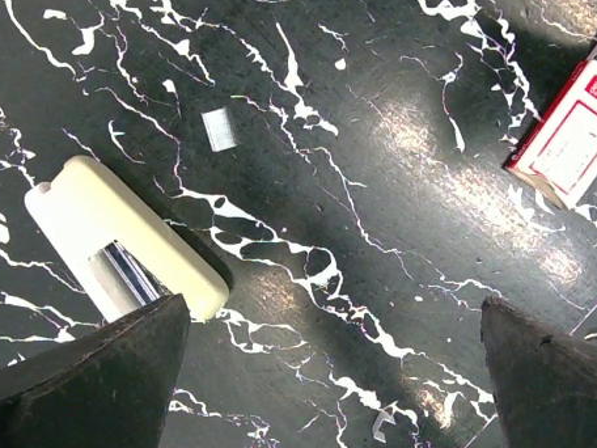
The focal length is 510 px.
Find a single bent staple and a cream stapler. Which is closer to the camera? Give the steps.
Single bent staple: at (384, 415), depth: about 29.5 cm
Cream stapler: at (113, 232), depth: about 24.9 cm
Depths: 24.9 < 29.5
Closer to the camera: cream stapler
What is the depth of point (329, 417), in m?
0.29
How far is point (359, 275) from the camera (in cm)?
28.3
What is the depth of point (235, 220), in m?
0.28
